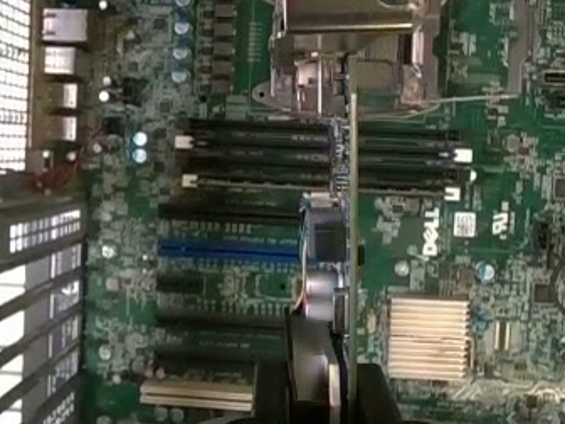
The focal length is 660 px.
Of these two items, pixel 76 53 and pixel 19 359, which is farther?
pixel 76 53

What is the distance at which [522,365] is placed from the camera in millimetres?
366

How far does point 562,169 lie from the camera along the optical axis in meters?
0.356

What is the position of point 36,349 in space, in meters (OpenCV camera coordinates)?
(-0.118, 0.066, 0.318)

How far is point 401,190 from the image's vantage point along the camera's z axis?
0.351m

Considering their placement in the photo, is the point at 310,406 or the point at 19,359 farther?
the point at 19,359

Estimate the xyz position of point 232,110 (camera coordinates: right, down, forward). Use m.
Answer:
(-0.027, -0.056, 0.363)

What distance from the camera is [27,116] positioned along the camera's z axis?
0.331 m

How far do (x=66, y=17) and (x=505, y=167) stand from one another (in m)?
0.245

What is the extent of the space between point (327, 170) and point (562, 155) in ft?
0.414

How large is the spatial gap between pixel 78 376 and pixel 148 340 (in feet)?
0.147

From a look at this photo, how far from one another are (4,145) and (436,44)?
22.7 cm

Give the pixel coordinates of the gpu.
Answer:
(348, 206)

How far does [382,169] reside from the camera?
35.6cm

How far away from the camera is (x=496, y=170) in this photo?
1.175 ft

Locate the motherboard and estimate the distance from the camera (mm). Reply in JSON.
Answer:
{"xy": [523, 206], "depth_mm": 359}

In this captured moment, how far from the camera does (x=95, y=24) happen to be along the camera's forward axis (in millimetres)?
348

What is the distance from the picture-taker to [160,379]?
37.5 cm
